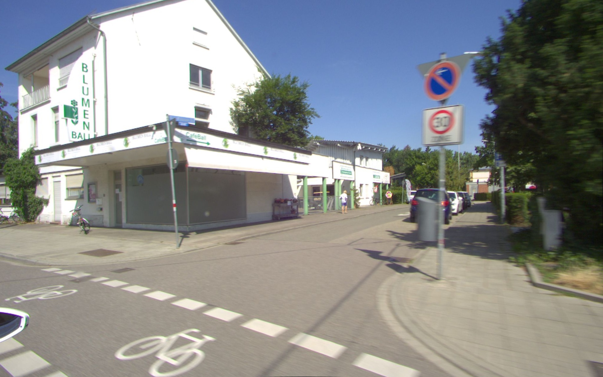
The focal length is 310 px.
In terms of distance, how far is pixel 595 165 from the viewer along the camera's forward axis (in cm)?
479

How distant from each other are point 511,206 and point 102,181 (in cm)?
1717

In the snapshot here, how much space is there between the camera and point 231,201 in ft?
49.9

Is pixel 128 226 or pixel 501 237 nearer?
pixel 501 237

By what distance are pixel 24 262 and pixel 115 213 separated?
24.0 feet

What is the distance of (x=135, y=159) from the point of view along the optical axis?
14.1 meters

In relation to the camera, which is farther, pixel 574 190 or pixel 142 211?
pixel 142 211

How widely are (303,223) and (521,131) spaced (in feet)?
35.7

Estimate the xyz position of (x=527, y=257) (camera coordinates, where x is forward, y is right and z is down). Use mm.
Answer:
(5390, 3946, 1068)

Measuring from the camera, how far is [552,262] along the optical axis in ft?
16.6

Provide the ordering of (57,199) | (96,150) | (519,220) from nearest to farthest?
(519,220) < (96,150) < (57,199)

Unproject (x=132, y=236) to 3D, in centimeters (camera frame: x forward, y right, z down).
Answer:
(1155, -635, 152)

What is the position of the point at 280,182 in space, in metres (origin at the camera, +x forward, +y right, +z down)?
(18.83, -1.30, -0.71)

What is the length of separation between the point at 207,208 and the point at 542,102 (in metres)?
12.2

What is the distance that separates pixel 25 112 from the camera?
68.1 feet

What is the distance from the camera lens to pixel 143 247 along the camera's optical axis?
30.8 feet

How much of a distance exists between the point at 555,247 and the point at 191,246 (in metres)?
8.92

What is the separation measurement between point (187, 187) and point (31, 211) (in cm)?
1449

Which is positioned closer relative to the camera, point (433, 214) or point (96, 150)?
point (96, 150)

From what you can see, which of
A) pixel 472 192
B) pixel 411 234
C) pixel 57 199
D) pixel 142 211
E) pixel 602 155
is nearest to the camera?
pixel 602 155

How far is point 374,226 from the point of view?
13242mm

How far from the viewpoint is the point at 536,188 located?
5.63m

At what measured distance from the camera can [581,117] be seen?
4.68m
